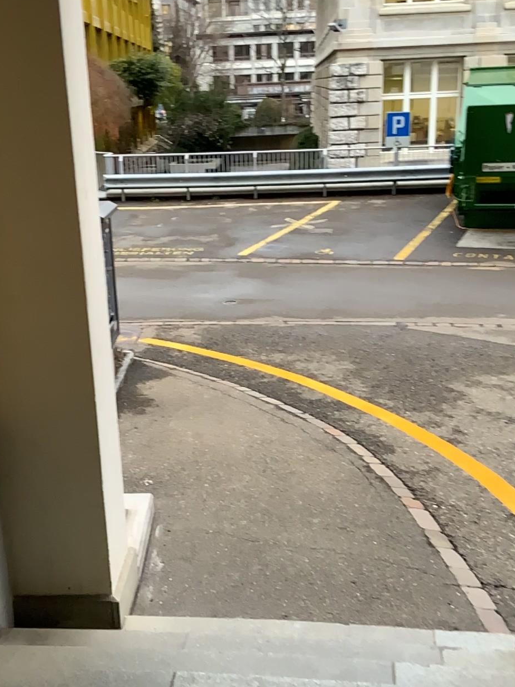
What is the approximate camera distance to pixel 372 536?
467cm

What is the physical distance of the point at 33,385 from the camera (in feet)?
11.4

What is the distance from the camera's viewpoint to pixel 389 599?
407 centimetres

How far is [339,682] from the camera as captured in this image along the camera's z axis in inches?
109

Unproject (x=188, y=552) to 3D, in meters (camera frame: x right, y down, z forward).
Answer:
(-0.35, 1.07, 4.50)

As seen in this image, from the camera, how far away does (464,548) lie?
4552 millimetres

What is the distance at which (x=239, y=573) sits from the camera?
431 cm

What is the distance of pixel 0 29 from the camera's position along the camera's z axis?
3.13 m

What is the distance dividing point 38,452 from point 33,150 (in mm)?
1187

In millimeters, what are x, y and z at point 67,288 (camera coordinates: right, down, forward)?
(-730, -208, 3388)

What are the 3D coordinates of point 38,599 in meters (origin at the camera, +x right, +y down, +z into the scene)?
(-0.95, 1.10, 3.76)

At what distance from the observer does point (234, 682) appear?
2712mm

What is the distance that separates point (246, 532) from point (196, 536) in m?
0.27

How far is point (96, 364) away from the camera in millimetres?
3488
